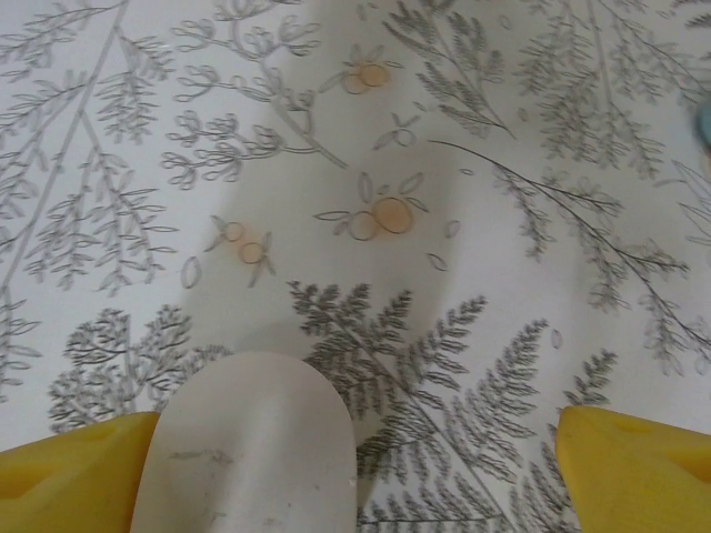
[request] The white case at (250, 445) is on the left or the right of the end effector?
[reply] Left.
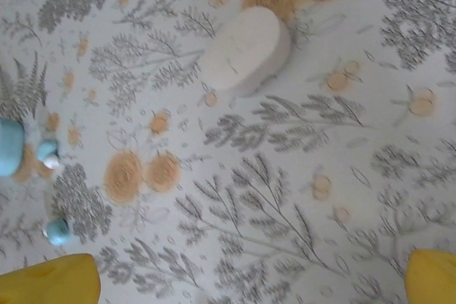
[request] The pale-blue case at (1, 146) is on the left or the right of the end effector?
[reply] Left.
